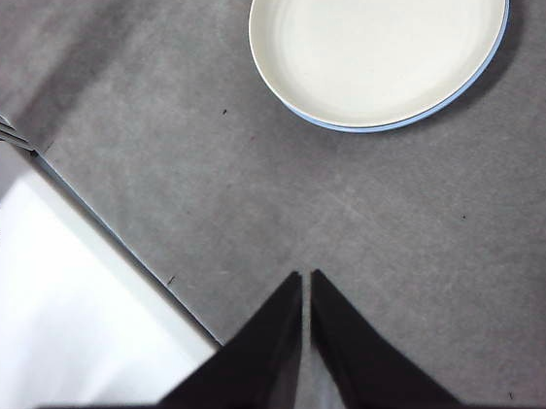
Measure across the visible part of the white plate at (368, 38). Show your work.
Physical size ≈ 19.7 cm
Edges: (250, 40), (499, 40)
Size in the image = 499 - 250 = 249 px
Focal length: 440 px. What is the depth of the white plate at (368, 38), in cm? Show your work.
Distance = focal length × physical size / size in the image = 440 × 19.7 / 249 = 34.8 cm
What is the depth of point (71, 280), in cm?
40.6
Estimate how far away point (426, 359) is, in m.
0.29
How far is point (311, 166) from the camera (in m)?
0.36
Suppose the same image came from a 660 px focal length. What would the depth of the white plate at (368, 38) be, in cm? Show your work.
Distance = focal length × physical size / size in the image = 660 × 19.7 / 249 = 52.2 cm
